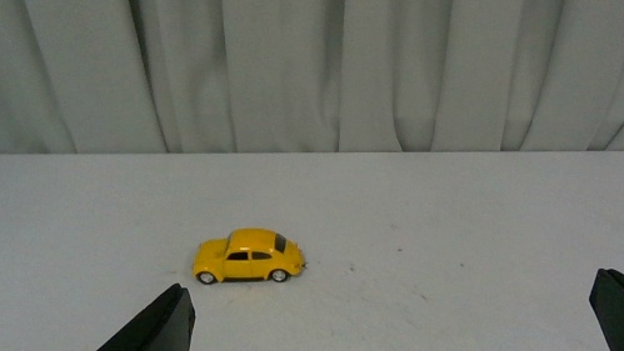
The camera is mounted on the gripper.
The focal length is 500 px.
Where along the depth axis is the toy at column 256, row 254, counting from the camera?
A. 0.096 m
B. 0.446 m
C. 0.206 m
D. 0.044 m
B
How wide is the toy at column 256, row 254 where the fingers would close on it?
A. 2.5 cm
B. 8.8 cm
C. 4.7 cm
C
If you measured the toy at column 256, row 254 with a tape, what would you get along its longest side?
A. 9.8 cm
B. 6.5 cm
A
